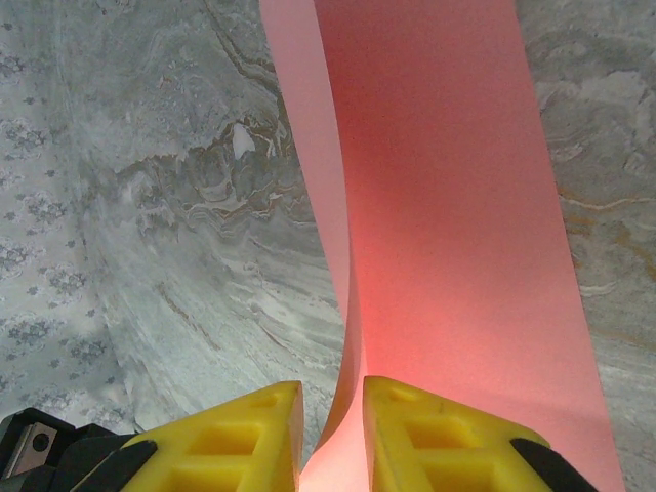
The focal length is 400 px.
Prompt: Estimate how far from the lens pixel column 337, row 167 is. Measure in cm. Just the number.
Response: 16.3

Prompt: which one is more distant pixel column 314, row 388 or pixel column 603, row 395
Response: pixel column 314, row 388

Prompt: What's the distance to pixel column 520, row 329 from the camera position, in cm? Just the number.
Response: 12.1

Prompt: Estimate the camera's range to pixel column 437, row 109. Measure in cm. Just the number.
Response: 12.4

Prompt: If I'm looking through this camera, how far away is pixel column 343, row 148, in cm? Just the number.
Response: 15.8

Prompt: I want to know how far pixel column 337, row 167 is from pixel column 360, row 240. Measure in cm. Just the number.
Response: 3.1

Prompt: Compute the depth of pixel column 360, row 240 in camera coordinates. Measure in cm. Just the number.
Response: 16.3

